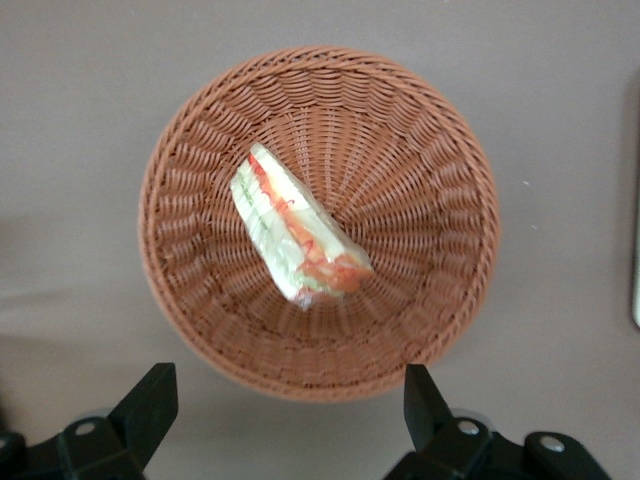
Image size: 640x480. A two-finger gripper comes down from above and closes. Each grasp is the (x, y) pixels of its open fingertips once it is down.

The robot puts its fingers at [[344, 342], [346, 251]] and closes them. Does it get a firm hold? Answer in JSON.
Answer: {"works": false, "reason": "finger_hits_object"}

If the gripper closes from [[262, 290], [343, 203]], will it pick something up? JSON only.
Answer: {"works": true}

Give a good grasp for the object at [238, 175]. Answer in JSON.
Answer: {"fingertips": [[259, 278], [339, 204]]}

